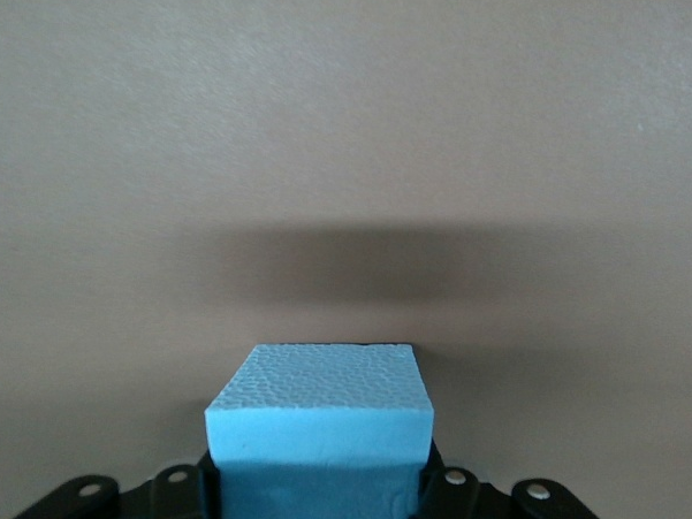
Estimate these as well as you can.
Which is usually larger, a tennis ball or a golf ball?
A tennis ball is larger than a golf ball.
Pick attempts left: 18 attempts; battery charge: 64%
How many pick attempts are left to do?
There are 18 attempts left.
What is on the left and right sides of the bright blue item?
Black gripper parts
Let me know the depth of pixel (x=33, y=434).
The scene depth at pixel (x=33, y=434) is 17.3 cm.
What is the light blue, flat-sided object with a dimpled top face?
A foam-like block
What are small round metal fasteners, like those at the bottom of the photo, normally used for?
They are used to hold parts together.
